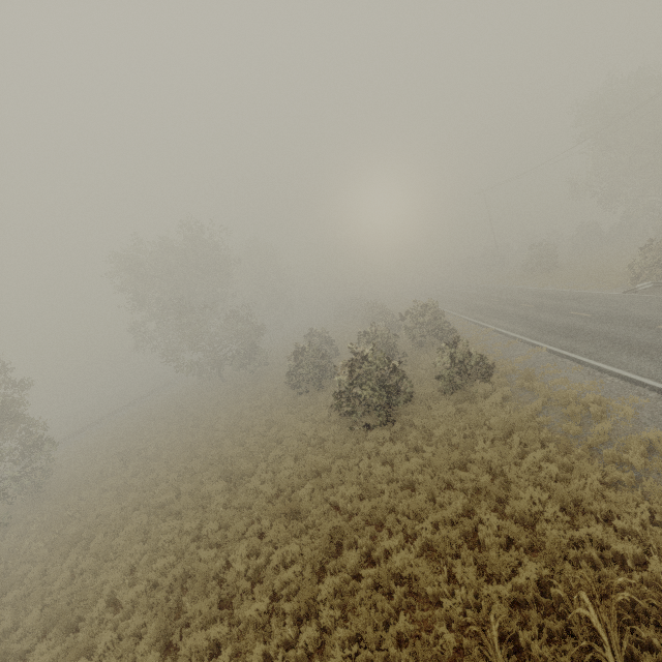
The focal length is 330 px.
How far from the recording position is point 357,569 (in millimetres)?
8297

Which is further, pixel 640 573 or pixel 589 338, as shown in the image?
pixel 589 338

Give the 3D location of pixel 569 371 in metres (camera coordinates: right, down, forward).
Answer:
(10.02, 1.72, 13.91)

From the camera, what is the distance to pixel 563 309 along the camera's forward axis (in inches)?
830

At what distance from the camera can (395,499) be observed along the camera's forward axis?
1013cm

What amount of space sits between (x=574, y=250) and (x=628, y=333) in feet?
107

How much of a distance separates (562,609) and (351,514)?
5756 mm

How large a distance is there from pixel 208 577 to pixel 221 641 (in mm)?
1858

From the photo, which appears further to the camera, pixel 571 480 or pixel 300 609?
pixel 571 480

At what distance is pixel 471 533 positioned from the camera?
8.17m

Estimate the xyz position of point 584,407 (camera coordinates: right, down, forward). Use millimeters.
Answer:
(8601, 2575, 11211)

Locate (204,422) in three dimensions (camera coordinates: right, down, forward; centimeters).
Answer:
(-931, 672, 2431)

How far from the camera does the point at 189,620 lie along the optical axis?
8.34 m

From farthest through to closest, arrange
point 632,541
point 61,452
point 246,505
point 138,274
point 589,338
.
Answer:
point 61,452
point 138,274
point 589,338
point 246,505
point 632,541

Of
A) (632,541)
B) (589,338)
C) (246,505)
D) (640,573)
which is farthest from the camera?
(589,338)

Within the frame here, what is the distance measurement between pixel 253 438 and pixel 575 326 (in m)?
18.4

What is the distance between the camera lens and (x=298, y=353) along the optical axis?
22797 millimetres

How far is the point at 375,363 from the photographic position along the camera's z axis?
15773mm

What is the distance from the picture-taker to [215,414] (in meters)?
27.4

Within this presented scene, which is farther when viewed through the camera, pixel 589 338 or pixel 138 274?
pixel 138 274

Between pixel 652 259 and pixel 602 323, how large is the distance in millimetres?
6395

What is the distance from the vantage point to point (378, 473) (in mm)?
11297

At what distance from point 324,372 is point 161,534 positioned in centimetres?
1396
